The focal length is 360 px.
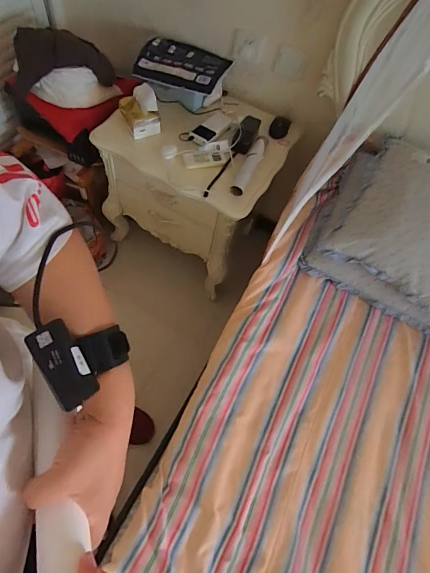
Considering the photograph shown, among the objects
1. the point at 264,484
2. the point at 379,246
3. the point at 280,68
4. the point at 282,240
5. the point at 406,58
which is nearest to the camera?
the point at 406,58

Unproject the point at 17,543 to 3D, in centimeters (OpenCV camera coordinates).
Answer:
(-17.5, 22.4, 33.5)

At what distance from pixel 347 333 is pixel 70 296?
2.661 feet

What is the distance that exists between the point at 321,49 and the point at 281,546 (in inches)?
49.80

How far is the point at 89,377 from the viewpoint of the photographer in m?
0.297

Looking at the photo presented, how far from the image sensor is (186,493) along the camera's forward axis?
0.761 metres

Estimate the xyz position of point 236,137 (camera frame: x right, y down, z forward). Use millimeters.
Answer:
(71, -494, 1149)

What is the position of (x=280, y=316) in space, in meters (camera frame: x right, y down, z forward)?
(0.165, 0.072, 0.957)

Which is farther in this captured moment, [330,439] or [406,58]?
[330,439]

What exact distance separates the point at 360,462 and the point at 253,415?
0.247 metres

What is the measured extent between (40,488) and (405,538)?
0.786 metres

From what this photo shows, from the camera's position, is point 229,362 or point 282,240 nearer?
point 229,362

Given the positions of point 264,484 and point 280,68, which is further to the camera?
point 280,68

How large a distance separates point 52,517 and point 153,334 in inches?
53.55

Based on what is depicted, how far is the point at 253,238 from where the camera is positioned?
1.772 meters

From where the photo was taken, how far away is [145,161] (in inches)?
41.92

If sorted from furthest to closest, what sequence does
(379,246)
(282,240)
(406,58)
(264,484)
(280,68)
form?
(280,68)
(282,240)
(379,246)
(264,484)
(406,58)

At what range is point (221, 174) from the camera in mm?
1076

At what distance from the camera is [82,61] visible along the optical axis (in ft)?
3.325

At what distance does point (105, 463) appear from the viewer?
31.9 centimetres

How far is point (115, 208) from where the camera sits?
4.569 feet

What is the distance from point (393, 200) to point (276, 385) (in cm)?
52.8

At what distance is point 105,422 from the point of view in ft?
1.046
